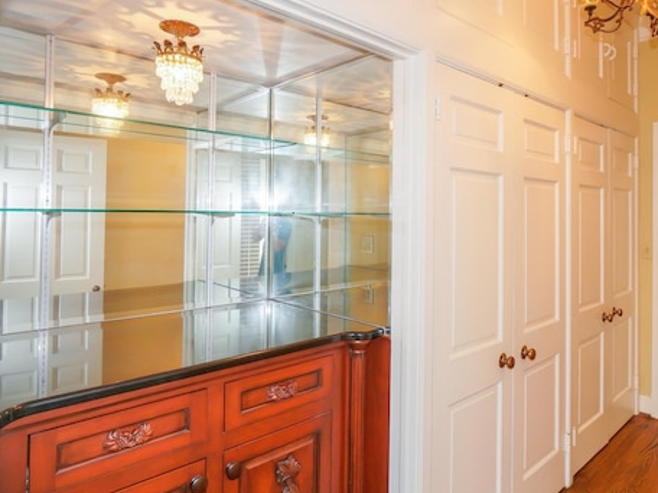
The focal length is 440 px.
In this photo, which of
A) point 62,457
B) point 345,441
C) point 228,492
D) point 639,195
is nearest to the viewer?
point 62,457

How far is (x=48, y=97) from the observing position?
1.73m

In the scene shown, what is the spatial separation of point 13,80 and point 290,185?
3.88 feet

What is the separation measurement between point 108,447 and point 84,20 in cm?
144

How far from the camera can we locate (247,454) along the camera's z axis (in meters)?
1.36

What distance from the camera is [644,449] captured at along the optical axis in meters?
2.70

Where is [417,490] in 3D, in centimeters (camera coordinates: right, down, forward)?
(31, 83, 155)

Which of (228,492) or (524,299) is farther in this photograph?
(524,299)

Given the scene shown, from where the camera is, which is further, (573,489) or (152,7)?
(573,489)

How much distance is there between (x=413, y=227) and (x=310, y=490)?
3.08ft

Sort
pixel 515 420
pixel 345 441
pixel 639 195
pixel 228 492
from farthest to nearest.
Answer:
1. pixel 639 195
2. pixel 515 420
3. pixel 345 441
4. pixel 228 492

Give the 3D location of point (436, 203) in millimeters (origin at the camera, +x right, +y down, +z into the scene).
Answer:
(385, -152, 1544)

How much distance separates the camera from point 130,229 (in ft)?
6.25

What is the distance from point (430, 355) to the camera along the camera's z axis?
1560mm

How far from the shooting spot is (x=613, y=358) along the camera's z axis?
2.79 m

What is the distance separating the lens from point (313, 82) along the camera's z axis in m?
2.21

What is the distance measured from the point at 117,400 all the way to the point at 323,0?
45.4 inches

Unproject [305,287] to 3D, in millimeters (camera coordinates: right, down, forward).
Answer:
(-116, 212, 2370)

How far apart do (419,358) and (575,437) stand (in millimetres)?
1465

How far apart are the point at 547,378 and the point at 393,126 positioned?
150cm

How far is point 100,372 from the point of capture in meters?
1.20

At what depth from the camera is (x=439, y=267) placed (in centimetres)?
158

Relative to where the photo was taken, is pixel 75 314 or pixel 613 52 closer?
pixel 75 314
